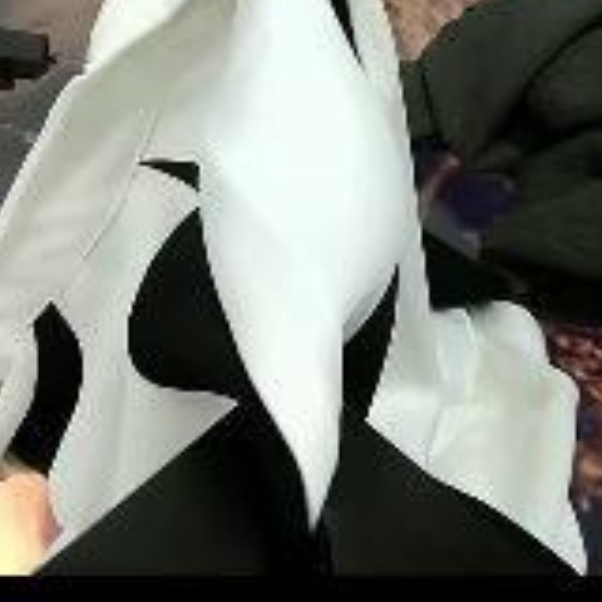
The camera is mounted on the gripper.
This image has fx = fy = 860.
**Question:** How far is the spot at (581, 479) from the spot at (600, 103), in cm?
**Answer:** approx. 26.3 cm

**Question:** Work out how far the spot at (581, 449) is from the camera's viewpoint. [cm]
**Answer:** approx. 46.8 cm

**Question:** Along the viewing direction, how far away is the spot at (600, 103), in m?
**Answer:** approx. 0.580 m

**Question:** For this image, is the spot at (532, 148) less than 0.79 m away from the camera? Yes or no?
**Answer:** yes

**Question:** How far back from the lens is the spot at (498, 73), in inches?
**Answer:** approx. 24.3 in

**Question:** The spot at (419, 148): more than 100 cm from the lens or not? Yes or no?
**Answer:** no

